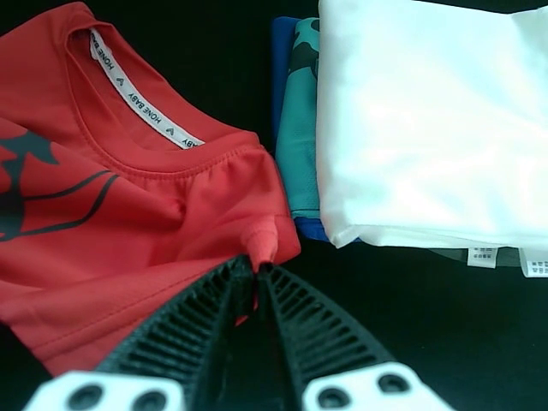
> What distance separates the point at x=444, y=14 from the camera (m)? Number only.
0.217
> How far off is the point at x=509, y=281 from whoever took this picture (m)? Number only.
0.238
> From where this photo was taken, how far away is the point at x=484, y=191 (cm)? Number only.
17.8
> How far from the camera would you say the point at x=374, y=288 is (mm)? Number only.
230
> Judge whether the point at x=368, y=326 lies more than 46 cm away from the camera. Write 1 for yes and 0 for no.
0
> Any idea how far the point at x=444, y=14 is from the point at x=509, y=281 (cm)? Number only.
16.1
